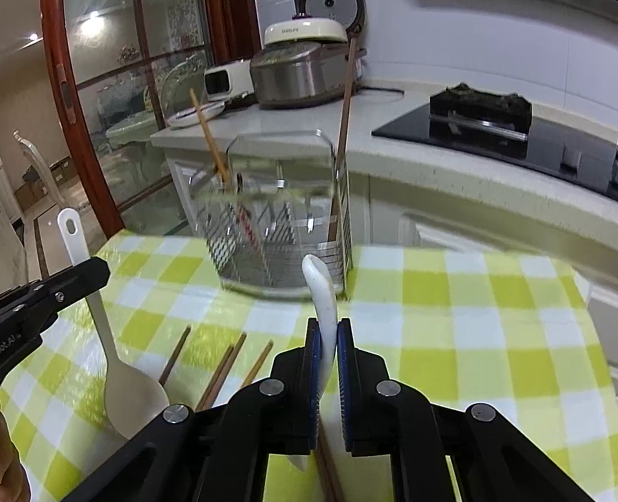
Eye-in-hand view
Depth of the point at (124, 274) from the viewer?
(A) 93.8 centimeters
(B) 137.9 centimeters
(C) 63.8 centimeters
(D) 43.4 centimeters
D

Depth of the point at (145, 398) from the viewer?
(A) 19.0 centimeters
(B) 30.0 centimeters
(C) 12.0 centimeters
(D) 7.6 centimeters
A

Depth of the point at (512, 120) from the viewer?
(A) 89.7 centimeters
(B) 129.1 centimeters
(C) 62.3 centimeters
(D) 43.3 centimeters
D

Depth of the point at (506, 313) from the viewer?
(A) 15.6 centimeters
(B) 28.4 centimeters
B

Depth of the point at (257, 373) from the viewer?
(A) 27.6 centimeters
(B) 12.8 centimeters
A

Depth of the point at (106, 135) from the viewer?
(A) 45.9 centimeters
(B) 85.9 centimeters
B

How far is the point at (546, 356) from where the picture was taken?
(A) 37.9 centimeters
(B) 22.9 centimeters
B

